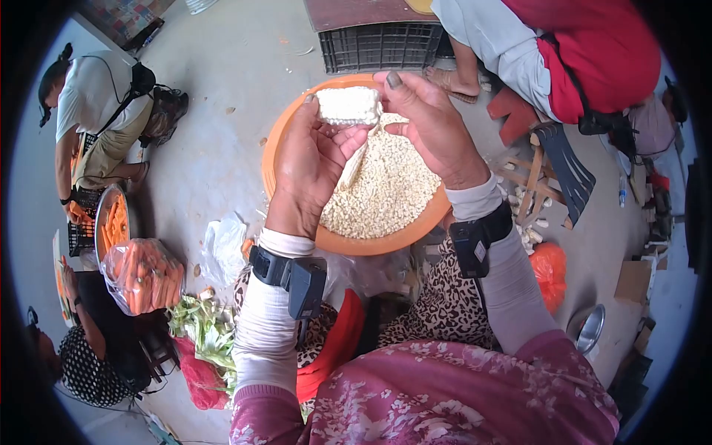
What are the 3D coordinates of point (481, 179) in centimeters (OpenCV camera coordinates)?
(12.2, -3.7, 19.9)

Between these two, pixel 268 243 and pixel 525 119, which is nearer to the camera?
pixel 268 243

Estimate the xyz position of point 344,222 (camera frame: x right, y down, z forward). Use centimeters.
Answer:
(-3.3, 1.4, 61.3)

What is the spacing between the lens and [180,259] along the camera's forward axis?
28.19 inches

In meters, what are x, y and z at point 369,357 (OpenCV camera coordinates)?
(0.019, 0.215, 0.301)

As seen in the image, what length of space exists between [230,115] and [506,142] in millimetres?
1122

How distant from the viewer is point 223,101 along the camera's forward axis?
2.599ft

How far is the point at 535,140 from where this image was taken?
410mm

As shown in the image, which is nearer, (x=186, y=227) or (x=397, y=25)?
(x=397, y=25)

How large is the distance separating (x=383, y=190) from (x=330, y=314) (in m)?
0.377

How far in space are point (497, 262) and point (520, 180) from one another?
540 mm

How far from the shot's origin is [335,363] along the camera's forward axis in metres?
0.332

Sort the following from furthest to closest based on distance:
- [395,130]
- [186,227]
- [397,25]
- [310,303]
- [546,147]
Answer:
[186,227] → [397,25] → [546,147] → [395,130] → [310,303]

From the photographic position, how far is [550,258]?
607mm

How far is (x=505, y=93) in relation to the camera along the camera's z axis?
0.592m

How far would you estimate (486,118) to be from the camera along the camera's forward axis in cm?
74.9

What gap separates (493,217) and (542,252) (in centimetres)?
72.0

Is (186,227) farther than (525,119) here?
Yes

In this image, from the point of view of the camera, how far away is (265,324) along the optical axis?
0.223m

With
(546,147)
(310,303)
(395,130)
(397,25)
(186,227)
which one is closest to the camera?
(310,303)

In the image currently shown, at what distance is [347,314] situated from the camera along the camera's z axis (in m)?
0.434

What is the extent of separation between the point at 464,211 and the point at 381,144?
45.9cm

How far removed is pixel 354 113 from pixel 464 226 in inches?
6.20
